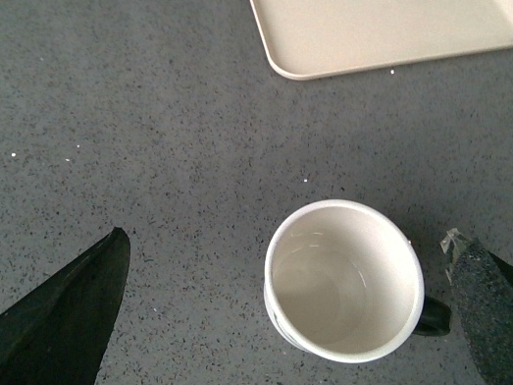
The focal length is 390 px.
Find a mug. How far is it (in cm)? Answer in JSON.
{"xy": [344, 297], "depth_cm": 30.2}
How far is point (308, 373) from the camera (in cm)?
27.9
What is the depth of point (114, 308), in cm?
9.2
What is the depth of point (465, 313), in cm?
9.2
